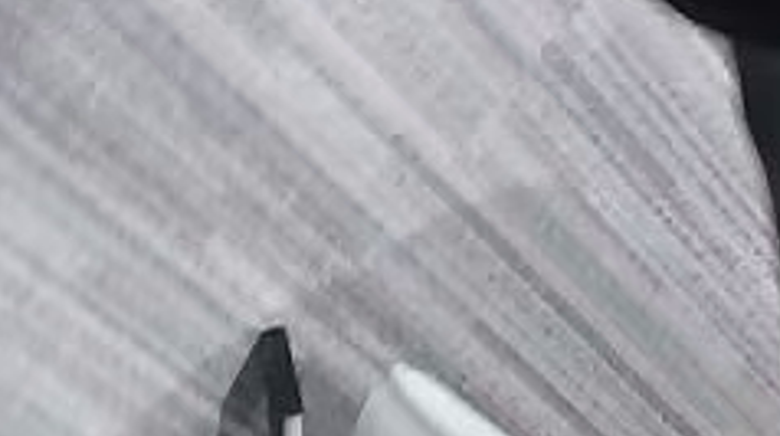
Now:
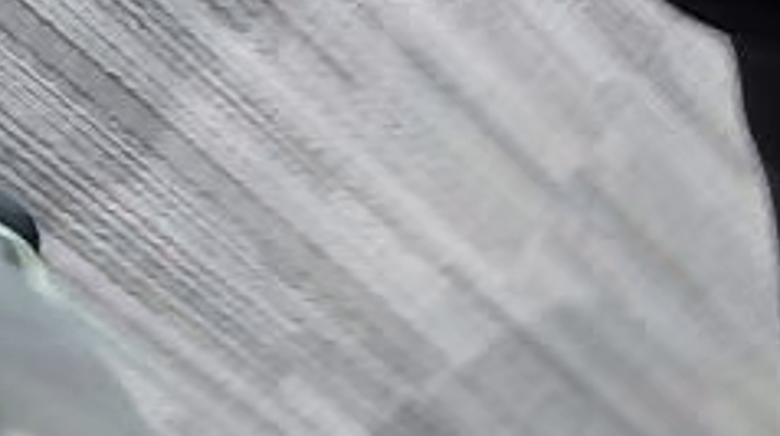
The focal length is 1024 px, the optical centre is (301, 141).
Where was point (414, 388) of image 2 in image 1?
[347, 259]
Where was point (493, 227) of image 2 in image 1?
[449, 99]
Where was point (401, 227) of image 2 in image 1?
[348, 91]
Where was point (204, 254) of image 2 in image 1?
[129, 100]
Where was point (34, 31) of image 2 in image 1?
out of view
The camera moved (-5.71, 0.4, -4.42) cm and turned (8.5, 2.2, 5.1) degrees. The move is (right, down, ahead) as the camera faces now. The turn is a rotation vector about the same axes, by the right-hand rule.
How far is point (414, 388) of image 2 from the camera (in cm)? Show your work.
Match in image 1: (347, 259)
Lens distortion: small
With the camera's turn undone = (347, 259) rotated by (-8.5, -2.2, -5.1) degrees = (326, 413)
Disparity in x = 326 - 414 = -88 px
Pixels from centre = 326 - 301 = 25 px
Depth = (focal length * move right - pixels from centre * move ahead) / disparity = (1024 * (-5.71) - 25 * (-4.42)) / (-88) = (-5847.04 - (-110.5)) / (-88) = -5736.54 / (-88) = 65.2 cm
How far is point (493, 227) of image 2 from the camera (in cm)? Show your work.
Match in image 1: (449, 99)
Lens distortion: small
With the camera's turn undone = (449, 99) rotated by (-8.5, -2.2, -5.1) degrees = (412, 240)
Disparity in x = 412 - 493 = -81 px
Pixels from centre = 412 - 301 = 111 px
Depth = (focal length * move right - pixels from centre * move ahead) / disparity = (1024 * (-5.71) - 111 * (-4.42)) / (-81) = (-5847.04 - (-490.62)) / (-81) = -5356.42 / (-81) = 66.1 cm
